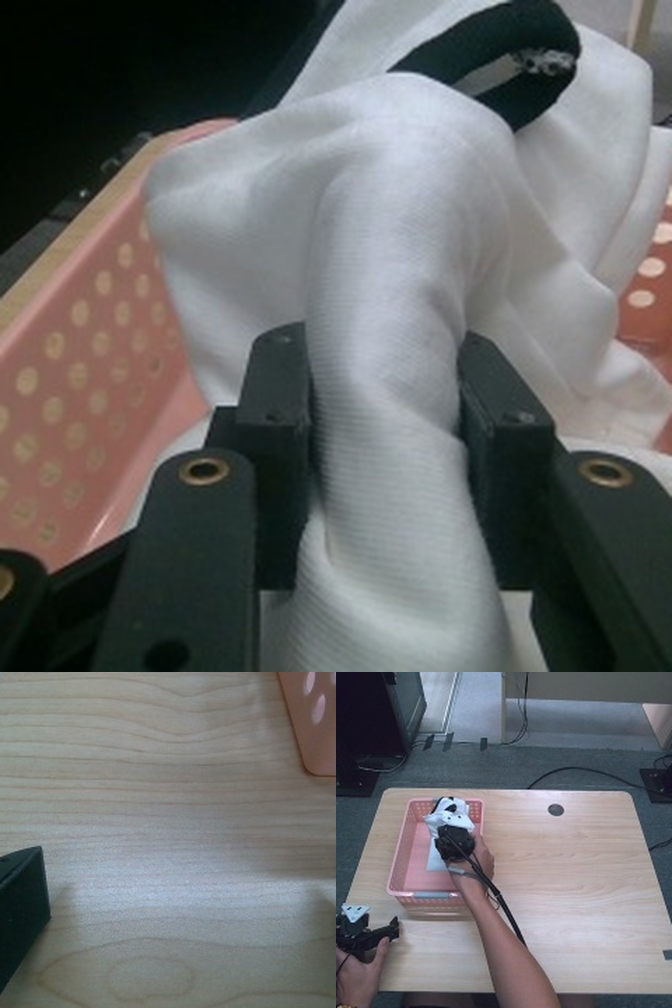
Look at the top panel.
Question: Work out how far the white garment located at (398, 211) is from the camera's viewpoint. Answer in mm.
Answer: Approx. 81 mm

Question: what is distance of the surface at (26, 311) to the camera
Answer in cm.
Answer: Approx. 18.9 cm

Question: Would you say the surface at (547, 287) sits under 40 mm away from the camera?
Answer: No

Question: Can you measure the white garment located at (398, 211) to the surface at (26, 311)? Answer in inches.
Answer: Approx. 6.0 in

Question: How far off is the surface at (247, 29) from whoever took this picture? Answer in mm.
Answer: Approx. 1203 mm

